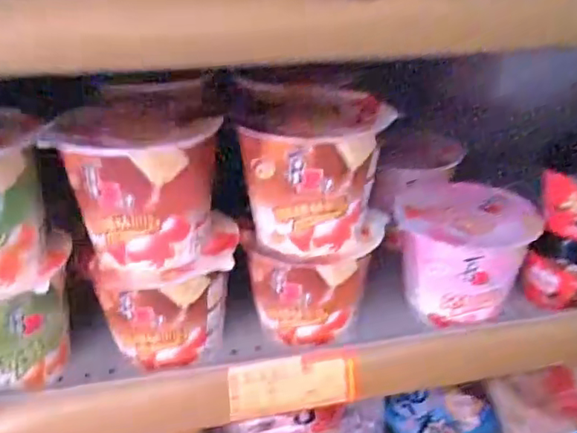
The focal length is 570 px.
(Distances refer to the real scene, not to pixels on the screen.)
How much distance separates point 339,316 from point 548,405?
1.231ft

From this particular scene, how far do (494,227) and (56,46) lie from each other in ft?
1.30

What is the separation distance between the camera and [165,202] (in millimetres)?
336

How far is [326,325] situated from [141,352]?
0.418 feet

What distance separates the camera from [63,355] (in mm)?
401

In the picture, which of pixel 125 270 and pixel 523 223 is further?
pixel 523 223

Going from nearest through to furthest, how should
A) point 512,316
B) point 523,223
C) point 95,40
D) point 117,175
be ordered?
1. point 117,175
2. point 523,223
3. point 512,316
4. point 95,40

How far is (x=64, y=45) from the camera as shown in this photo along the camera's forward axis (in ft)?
1.67

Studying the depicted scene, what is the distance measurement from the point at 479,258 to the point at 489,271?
0.051 feet

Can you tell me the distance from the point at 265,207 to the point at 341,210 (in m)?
0.05

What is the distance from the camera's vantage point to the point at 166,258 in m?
0.36

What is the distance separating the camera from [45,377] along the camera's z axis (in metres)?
0.39

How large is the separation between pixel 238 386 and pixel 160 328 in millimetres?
67

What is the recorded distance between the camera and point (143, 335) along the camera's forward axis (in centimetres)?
37.3

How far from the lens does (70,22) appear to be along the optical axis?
1.686ft

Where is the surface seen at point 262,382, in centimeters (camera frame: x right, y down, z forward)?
(-1.8, 11.3, 38.8)

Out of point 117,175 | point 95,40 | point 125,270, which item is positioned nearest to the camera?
point 117,175

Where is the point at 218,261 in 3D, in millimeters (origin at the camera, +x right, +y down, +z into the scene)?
(-45, 29, 364)

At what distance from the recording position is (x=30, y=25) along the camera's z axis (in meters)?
0.49

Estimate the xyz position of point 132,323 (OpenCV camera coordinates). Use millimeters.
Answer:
(-100, 68, 367)

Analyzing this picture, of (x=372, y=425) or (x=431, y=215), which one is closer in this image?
(x=431, y=215)

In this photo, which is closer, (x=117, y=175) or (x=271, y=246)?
(x=117, y=175)

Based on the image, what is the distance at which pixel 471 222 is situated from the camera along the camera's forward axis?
0.41 meters
